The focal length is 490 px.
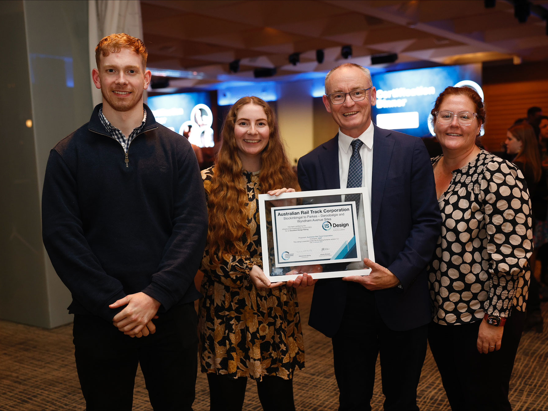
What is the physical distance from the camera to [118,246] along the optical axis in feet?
5.92

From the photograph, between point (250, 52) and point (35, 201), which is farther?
point (250, 52)

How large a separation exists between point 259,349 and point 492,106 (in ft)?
37.7

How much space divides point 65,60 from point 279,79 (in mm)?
9133

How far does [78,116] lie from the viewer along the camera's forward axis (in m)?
4.54

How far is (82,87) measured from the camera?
14.9 ft

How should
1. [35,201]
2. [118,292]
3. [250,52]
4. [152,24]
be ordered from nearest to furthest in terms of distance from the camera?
[118,292] → [35,201] → [152,24] → [250,52]

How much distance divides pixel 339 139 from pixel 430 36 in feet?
23.3

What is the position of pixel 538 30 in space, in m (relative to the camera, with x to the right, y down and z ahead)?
(4.44, -2.94, 8.12)

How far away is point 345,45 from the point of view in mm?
8786

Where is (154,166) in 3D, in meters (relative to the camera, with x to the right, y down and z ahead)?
(-0.45, -0.15, 1.85)

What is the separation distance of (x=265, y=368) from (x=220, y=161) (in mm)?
942

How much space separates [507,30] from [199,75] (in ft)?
22.3

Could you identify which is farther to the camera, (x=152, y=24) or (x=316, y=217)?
(x=152, y=24)

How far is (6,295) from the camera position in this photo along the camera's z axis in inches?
191

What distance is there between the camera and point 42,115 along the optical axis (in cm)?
430

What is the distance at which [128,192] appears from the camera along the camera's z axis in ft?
5.93

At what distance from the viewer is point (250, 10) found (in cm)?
677

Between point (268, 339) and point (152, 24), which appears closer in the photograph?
point (268, 339)

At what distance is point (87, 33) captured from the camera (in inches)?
180

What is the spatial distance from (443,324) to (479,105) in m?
0.95

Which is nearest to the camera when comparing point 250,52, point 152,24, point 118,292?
point 118,292

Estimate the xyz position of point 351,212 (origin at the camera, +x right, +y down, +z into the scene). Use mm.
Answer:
(316, 30, 1993)
